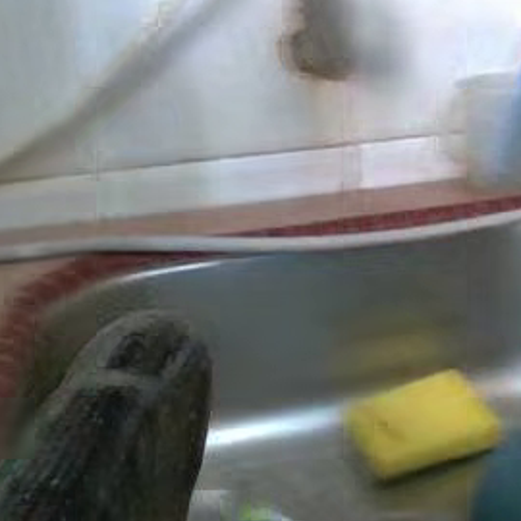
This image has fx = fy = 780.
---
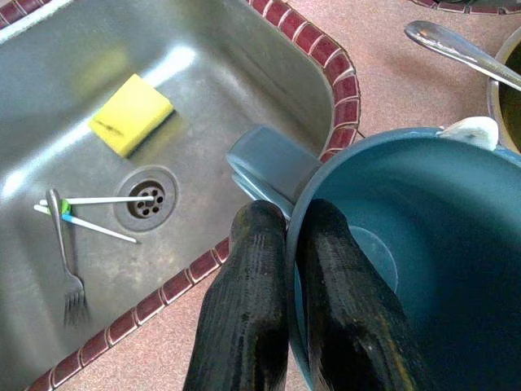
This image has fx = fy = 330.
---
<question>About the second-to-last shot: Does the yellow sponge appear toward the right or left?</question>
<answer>Right</answer>
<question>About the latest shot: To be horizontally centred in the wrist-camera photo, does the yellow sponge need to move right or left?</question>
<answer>Right</answer>
